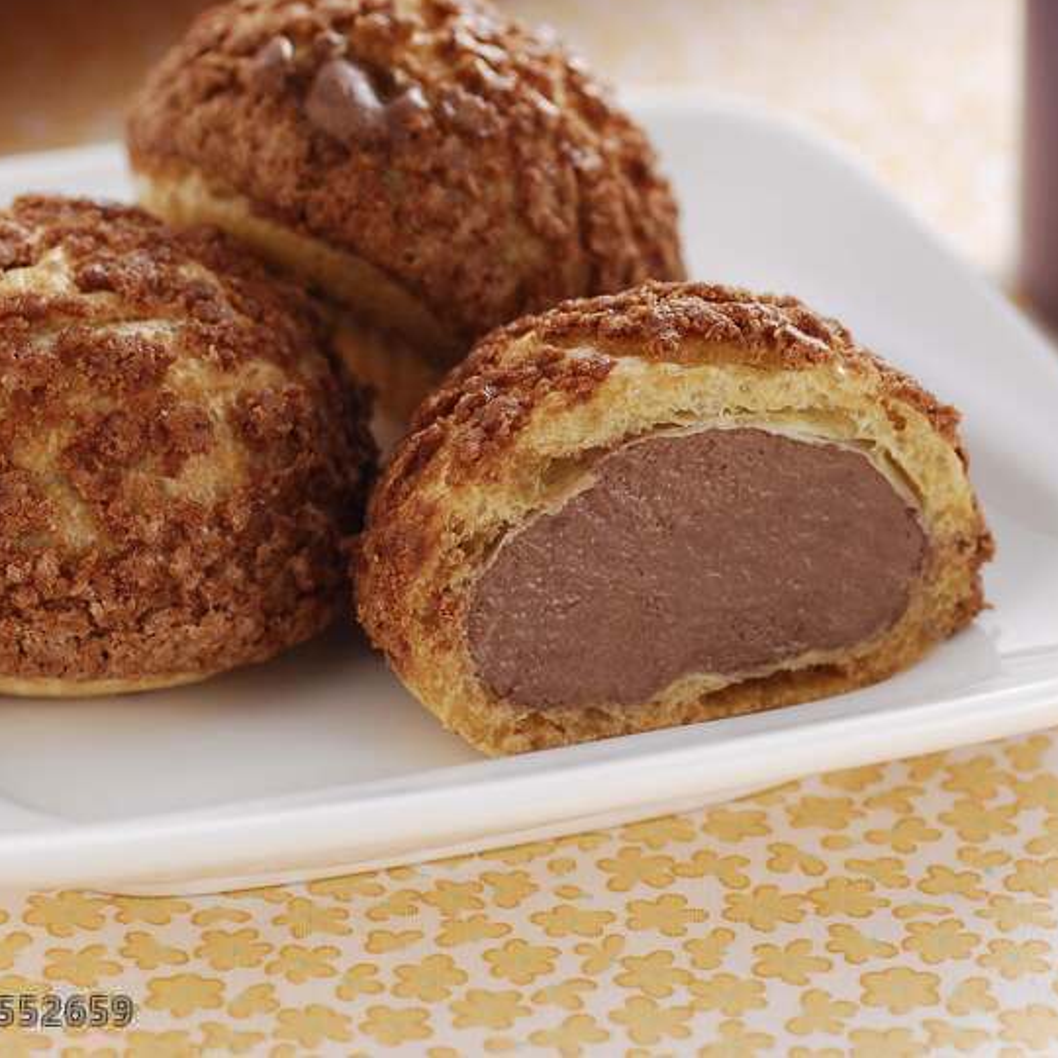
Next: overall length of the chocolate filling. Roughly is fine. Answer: 2 inches
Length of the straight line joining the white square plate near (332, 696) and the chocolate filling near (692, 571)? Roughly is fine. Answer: 2 inches
